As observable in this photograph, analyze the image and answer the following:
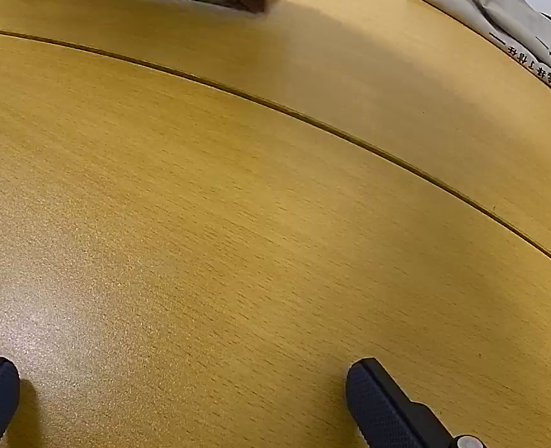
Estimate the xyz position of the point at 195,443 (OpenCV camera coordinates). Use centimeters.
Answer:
(-1.9, 5.8, 9.1)

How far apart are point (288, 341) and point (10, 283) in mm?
92

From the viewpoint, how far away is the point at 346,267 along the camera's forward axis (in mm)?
138

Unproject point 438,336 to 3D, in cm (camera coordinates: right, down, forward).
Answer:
(6.0, 3.8, 12.9)

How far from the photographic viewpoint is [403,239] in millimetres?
154

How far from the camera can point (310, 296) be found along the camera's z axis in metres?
0.128

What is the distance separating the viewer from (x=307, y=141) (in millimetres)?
182

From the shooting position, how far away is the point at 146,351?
10.4cm

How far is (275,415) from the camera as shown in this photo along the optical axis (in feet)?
0.331

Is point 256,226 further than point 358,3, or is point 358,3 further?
point 358,3

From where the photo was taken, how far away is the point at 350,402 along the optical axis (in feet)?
0.346

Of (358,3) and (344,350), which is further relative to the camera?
(358,3)

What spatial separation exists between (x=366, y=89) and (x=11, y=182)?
7.98 inches

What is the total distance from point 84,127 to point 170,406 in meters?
0.127

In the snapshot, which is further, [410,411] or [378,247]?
[378,247]

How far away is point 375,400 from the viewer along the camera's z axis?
9.2 centimetres

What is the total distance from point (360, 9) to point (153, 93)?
0.275 m
